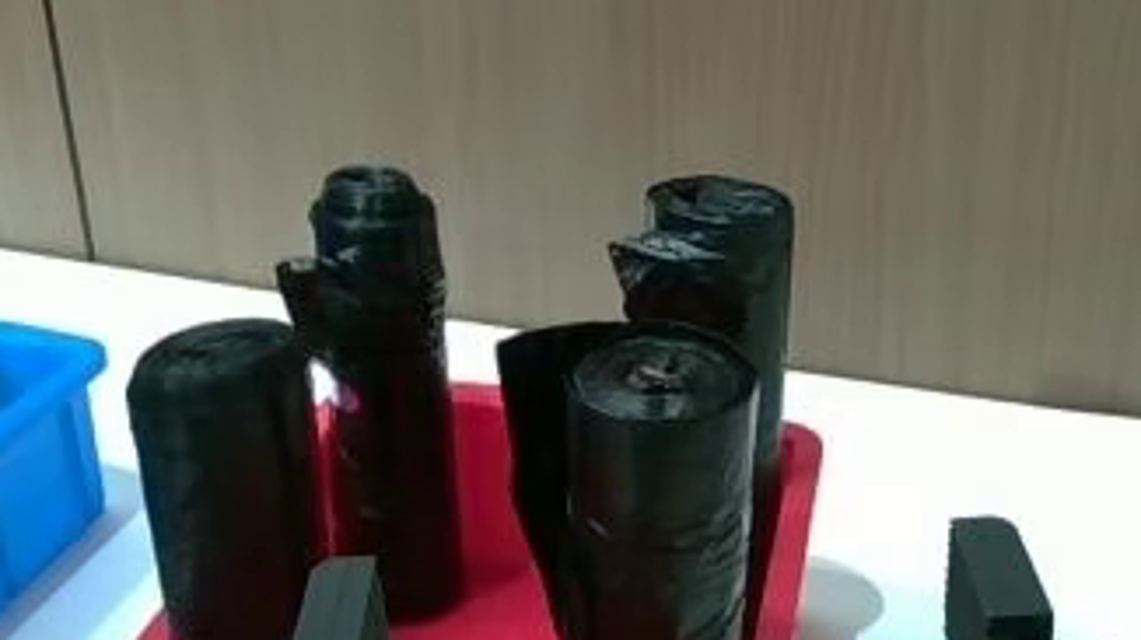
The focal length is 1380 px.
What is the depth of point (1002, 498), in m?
0.561
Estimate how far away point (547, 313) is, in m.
0.689
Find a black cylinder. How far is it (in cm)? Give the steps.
Position in the image: (215, 396)
Opposite edges: (153, 535), (316, 508)
Span in pixels = √((316 - 153)² + (535 - 508)²) = 165 px
Actual span ≈ 4.0 cm
Depth = focal length · actual span / span in pixels = 1380 · 4.0 / 165 = 33.5 cm
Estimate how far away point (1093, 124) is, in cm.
57.1
